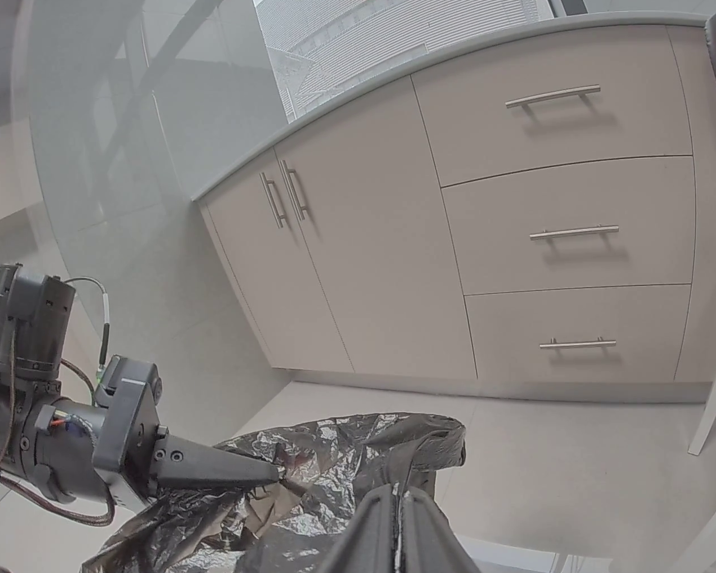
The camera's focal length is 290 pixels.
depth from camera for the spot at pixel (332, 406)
It's roughly 91.4 cm from the lens.

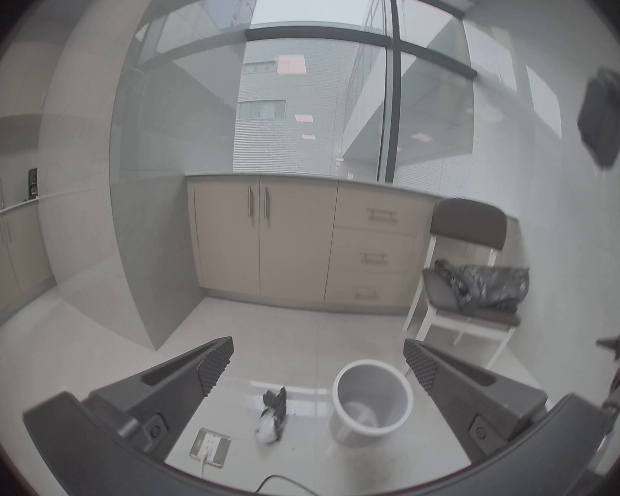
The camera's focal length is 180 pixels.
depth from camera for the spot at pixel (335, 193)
It's roughly 84.4 cm from the lens.

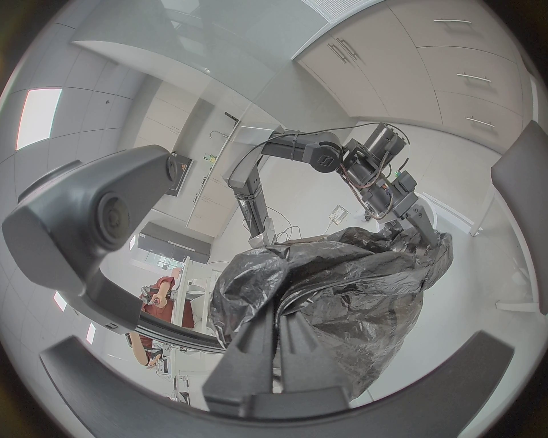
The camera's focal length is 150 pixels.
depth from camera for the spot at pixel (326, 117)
It's roughly 101.0 cm from the lens.

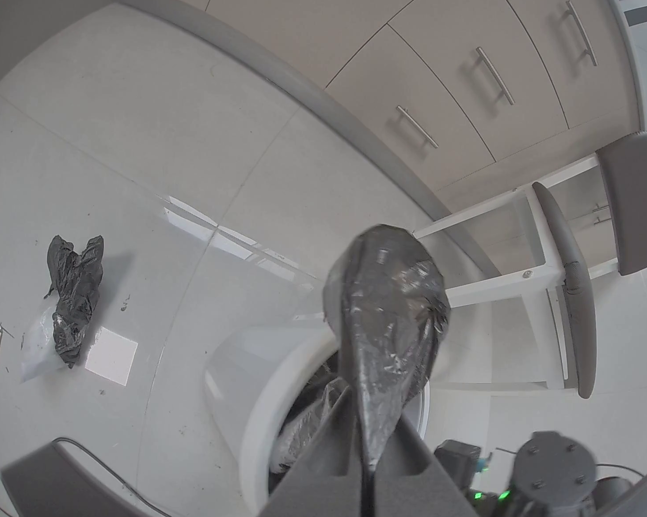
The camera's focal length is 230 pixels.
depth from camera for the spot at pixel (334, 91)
It's roughly 50.0 cm from the lens.

